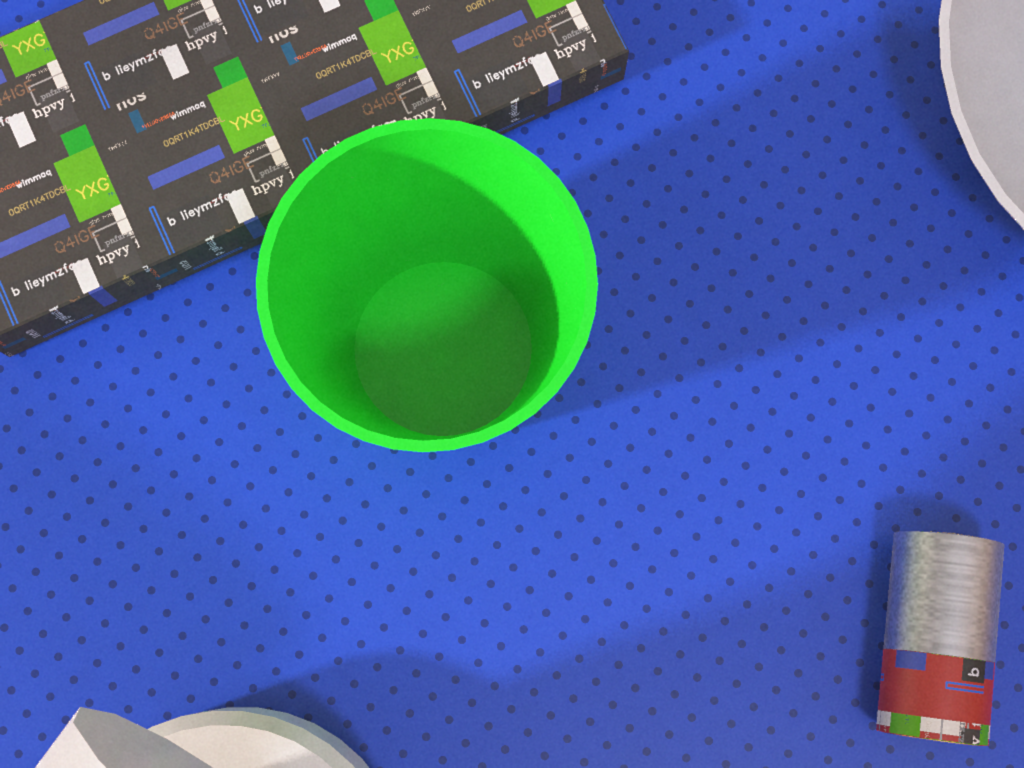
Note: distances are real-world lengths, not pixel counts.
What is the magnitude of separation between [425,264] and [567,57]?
3.17 inches

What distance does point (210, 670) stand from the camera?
49.2 cm

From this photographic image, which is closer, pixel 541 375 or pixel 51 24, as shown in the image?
pixel 541 375

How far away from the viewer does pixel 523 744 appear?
0.488m

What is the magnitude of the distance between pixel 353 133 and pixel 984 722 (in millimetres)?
263

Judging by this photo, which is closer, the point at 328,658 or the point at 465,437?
the point at 465,437

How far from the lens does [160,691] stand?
49.1 cm

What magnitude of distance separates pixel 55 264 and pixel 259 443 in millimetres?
85

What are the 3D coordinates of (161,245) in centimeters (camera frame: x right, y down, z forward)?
(-10.9, -4.3, 48.8)

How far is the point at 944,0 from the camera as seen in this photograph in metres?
0.475

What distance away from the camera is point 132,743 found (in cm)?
33.4

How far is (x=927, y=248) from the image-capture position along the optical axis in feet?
1.687

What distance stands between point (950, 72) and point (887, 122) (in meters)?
0.051

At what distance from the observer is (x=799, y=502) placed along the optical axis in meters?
0.501

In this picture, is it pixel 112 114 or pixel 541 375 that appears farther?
pixel 112 114

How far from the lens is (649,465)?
503 mm

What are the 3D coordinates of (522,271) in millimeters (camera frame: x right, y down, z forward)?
(3, -35, 484)

